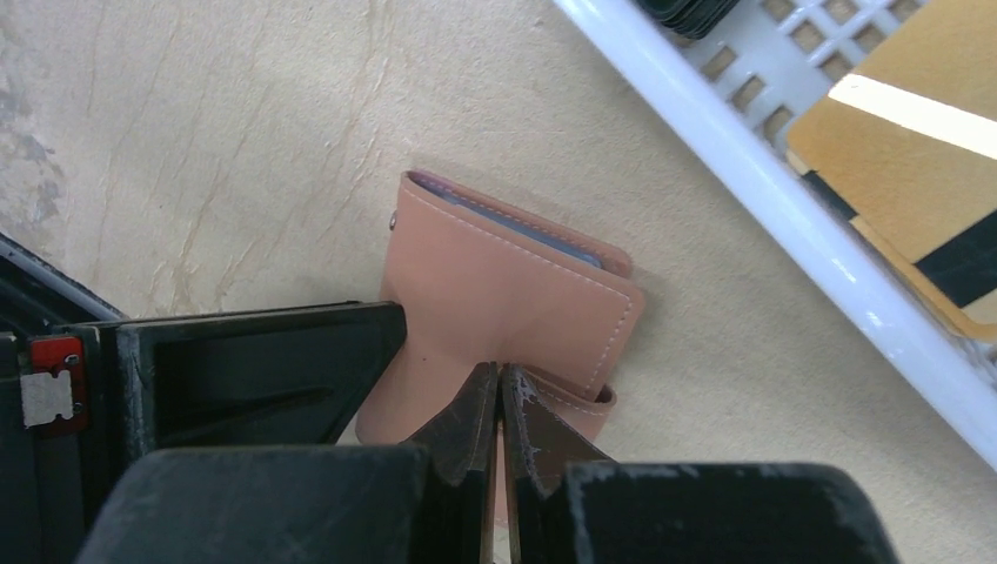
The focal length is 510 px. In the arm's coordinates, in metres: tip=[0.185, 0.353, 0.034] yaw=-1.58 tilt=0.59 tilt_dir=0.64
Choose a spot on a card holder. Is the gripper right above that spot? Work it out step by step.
Card holder: at (503, 299)
Going straight down, the gripper lands at: (530, 343)
Offset right in the image ≈ -0.002 m
Offset up in the image ≈ 0.022 m
Image right, in the arm's axes = (cos(yaw), sin(yaw)) = (cos(-1.58), sin(-1.58)) = (-0.009, -1.000)
Image up, in the arm's axes = (-sin(yaw), cos(yaw)) = (1.000, -0.009)
Move = offset right × image right + offset up × image up = -0.002 × (-0.009, -1.000) + 0.022 × (1.000, -0.009) = (0.022, 0.002) m
Goal = tip + move = (0.185, 0.353) + (0.022, 0.002) = (0.207, 0.355) m
Length of the move = √(0.022² + 0.002²) = 0.022 m
Lined up (within 0.02 m)? 0.022 ≥ 0.02, so no
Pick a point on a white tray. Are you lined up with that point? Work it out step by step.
White tray: at (728, 114)
Going straight down, the gripper lands at: (530, 343)
Offset right in the image ≈ 0.051 m
Offset up in the image ≈ 0.073 m
Image right, in the arm's axes = (cos(yaw), sin(yaw)) = (cos(-1.58), sin(-1.58)) = (-0.009, -1.000)
Image up, in the arm's axes = (-sin(yaw), cos(yaw)) = (1.000, -0.009)
Move = offset right × image right + offset up × image up = 0.051 × (-0.009, -1.000) + 0.073 × (1.000, -0.009) = (0.073, -0.052) m
Goal = tip + move = (0.185, 0.353) + (0.073, -0.052) = (0.258, 0.301) m
Length of the move = √(0.073² + (-0.052)²) = 0.090 m
Lined up (within 0.02 m)? 0.090 ≥ 0.02, so no
